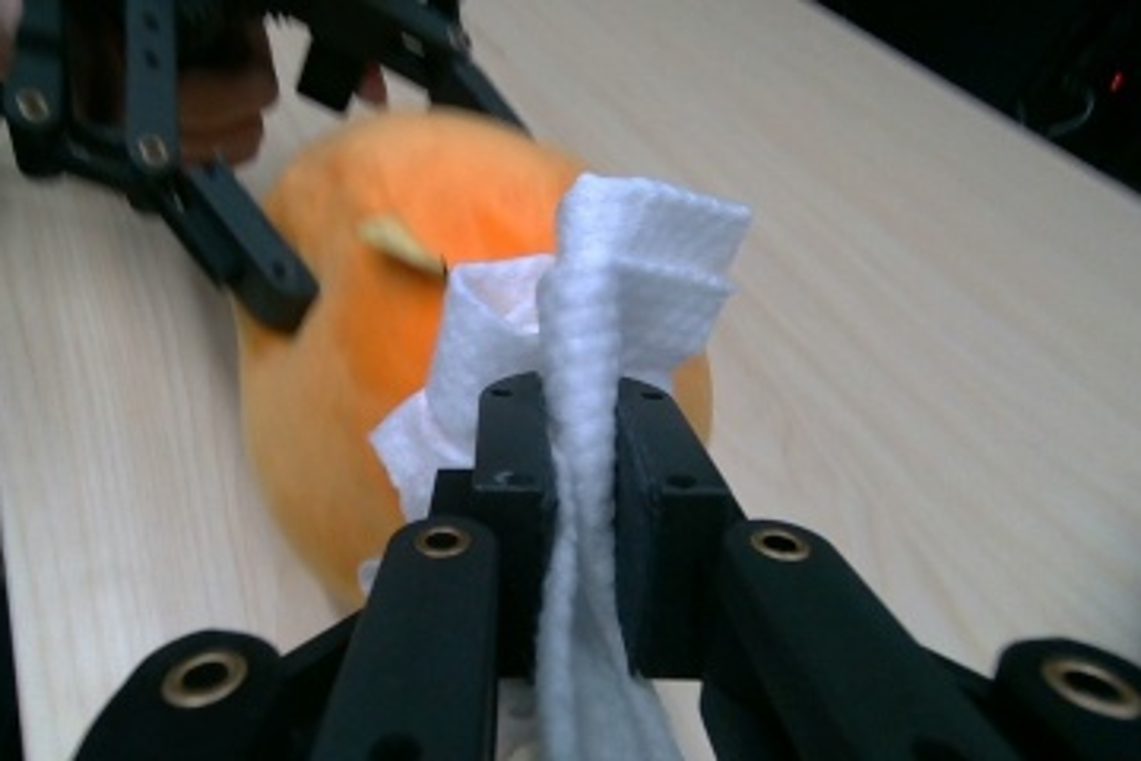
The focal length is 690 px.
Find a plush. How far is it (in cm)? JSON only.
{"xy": [419, 195], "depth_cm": 13.4}
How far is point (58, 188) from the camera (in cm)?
28.9
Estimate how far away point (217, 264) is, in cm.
15.3
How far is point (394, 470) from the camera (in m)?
0.107
